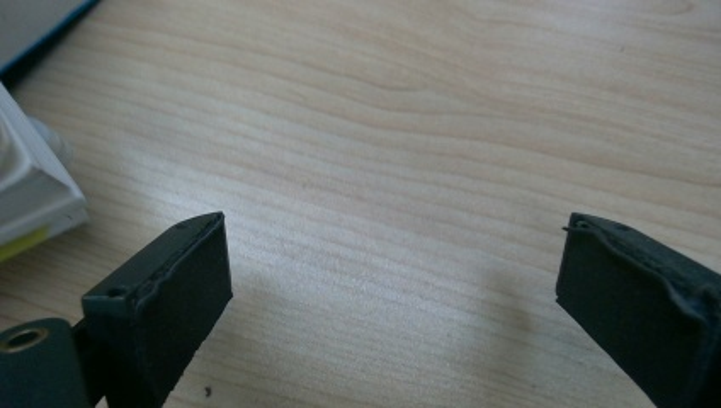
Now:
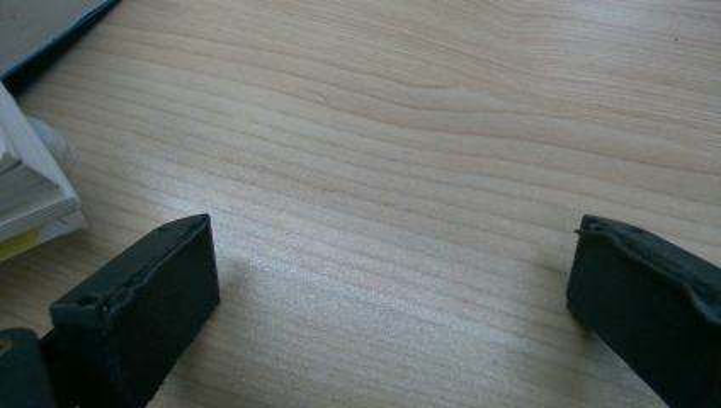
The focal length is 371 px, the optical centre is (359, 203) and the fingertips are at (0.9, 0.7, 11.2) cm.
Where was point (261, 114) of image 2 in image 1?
[245, 113]
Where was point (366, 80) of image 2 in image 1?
[343, 82]
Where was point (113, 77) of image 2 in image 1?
[100, 74]
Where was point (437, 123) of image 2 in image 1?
[407, 123]
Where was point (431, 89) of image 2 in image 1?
[402, 91]
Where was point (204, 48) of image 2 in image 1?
[190, 47]
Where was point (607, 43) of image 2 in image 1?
[562, 50]
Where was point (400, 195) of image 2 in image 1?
[372, 190]
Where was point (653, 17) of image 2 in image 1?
[605, 27]
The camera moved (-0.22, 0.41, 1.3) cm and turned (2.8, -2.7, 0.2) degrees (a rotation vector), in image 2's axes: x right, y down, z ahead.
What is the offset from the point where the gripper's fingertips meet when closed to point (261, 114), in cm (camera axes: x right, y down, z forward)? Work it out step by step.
Same point in image 1: (245, 113)
Lens distortion: small
Without the rotation = (245, 113) rotated by (-2.8, 2.7, -0.2) degrees = (265, 133)
Shift in y = 133 − 114 = 19 px
Pixels from centre = 133 − 203 = -70 px
Depth = (focal length × move down − pixels from centre × move ahead) / shift = (371 × 0.41 − (-70) × 1.3) / 19 = (152.11 − (-91)) / 19 = 243.11 / 19 = 12.8 cm
Right of the camera = (x − centre x) × depth / focal length = (261 − 359) × 12.8 / 371 = -3.4 cm
Down from the camera = (y − centre y) × depth / focal length = (114 − 203) × 12.8 / 371 = -3.1 cm
From the fingertips = (right, down, depth) − fingertips = (-3.4, -3.1, 12.8) − (0.9, 0.7, 11.2) = (-4.3, -3.8, 1.6) cm
Between the fingers? no
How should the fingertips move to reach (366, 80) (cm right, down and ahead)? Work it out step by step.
Same point in image 1: (343, 82)
Lens distortion: small
Without the rotation = (343, 82) rotated by (-2.8, 2.7, -0.2) degrees = (360, 102)
Shift in y = 102 − 80 = 22 px
Pixels from centre = 102 − 203 = -101 px
Depth = (focal length × move down − pixels from centre × move ahead) / shift = (371 × 0.41 − (-101) × 1.3) / 22 = (152.11 − (-131.3)) / 22 = 283.41 / 22 = 12.9 cm
Right of the camera = (x − centre x) × depth / focal length = (366 − 359) × 12.9 / 371 = 0.2 cm
Down from the camera = (y − centre y) × depth / focal length = (80 − 203) × 12.9 / 371 = -4.3 cm
From the fingertips = (right, down, depth) − fingertips = (0.2, -4.3, 12.9) − (0.9, 0.7, 11.2) = (-0.7, -5.0, 1.7) cm
Between the fingers? no
